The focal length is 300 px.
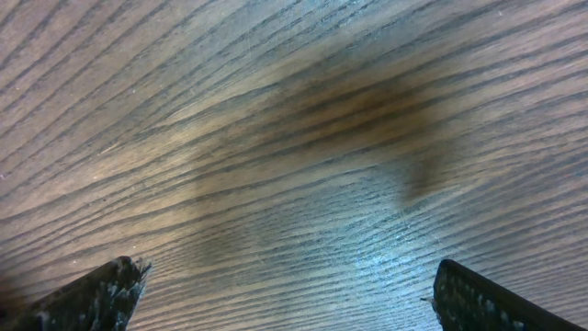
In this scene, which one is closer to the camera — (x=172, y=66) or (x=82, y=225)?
(x=172, y=66)

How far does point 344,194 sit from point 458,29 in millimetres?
71

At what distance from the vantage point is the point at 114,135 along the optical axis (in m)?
0.132

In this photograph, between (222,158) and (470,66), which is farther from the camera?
(222,158)

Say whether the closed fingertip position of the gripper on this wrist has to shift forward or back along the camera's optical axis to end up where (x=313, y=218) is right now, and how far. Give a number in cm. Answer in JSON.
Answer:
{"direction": "forward", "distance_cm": 3.5}

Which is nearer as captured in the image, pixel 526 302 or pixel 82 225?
pixel 526 302

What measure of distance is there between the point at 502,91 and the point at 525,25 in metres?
0.021

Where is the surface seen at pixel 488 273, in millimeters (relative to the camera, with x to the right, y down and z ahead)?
(83, 46, 125)

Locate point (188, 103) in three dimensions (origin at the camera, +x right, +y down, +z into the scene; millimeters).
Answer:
(-42, -25, 122)

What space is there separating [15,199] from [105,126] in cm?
7.4

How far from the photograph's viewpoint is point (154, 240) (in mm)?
147

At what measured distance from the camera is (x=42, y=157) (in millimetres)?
142

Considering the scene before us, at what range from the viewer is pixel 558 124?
0.103 meters

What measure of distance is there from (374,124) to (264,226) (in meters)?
0.065

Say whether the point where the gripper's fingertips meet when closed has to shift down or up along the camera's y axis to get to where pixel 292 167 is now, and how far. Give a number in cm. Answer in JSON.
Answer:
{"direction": "up", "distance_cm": 3.3}

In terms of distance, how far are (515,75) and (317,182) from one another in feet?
0.260

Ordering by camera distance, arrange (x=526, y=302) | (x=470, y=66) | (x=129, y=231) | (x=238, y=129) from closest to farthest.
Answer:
(x=526, y=302) → (x=470, y=66) → (x=238, y=129) → (x=129, y=231)

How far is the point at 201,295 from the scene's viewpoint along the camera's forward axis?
0.505 ft

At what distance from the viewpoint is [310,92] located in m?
0.113

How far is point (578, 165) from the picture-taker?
106mm

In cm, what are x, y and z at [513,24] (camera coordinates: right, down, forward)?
(7.2, -4.5, 9.6)

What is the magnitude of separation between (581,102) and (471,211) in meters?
0.051

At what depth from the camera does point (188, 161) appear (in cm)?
13.0

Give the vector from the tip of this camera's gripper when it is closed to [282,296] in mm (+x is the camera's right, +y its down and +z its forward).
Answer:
(-4, 30, 51)

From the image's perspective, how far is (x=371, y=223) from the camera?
0.413 feet

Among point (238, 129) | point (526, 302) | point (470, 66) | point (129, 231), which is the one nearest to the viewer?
point (526, 302)

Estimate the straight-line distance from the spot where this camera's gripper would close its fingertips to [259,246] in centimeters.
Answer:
4.6
